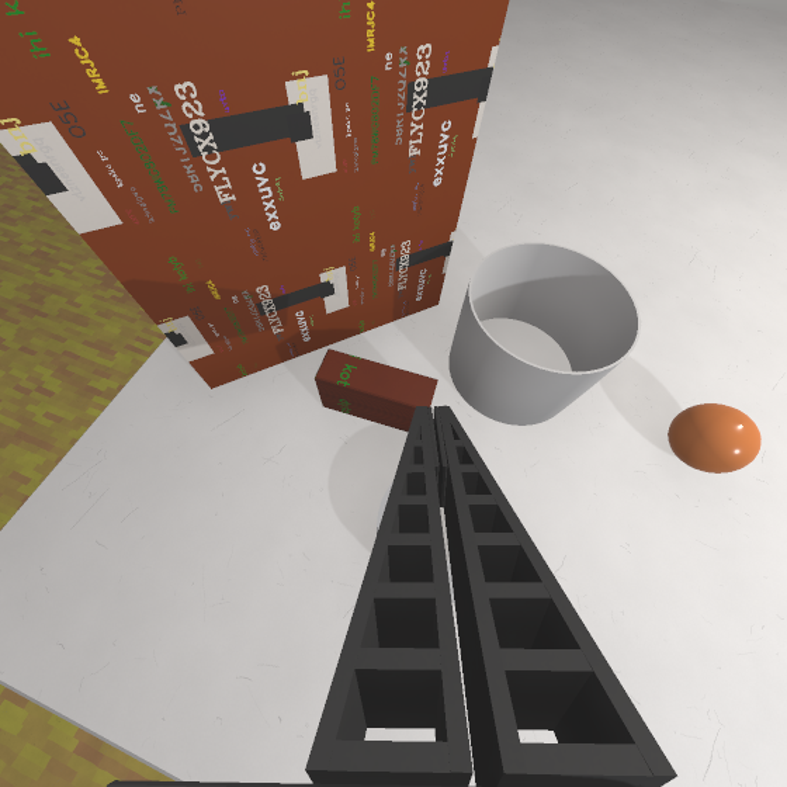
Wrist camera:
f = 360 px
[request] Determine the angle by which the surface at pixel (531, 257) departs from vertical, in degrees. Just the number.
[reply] 1
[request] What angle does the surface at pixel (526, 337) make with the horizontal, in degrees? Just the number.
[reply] 0
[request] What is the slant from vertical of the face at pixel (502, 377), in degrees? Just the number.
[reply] 1
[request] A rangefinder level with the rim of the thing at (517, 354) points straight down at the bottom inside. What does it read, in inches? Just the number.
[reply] 2.5
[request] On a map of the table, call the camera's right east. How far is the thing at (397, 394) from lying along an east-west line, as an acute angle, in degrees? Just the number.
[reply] 17
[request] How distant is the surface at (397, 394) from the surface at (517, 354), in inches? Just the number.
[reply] 4.2
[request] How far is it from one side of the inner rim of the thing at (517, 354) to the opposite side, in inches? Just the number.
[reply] 3.4
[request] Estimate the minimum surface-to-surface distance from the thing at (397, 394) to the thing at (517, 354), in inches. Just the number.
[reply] 0.9
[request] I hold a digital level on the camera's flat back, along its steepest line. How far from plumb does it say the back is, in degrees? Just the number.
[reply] 62
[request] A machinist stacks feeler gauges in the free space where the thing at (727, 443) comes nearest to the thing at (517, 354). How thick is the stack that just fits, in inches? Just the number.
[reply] 2.1
